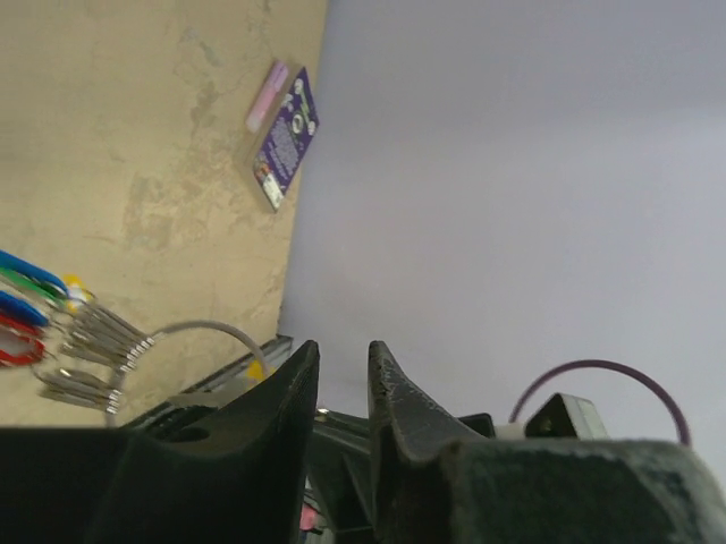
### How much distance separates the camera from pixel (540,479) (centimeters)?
It's about 3.1 centimeters away.

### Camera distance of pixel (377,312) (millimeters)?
The camera is 864 millimeters from pixel (377,312).

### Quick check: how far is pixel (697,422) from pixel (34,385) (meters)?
Estimated: 0.917 meters.

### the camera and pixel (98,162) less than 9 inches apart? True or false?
false

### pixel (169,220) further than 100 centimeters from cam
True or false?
false

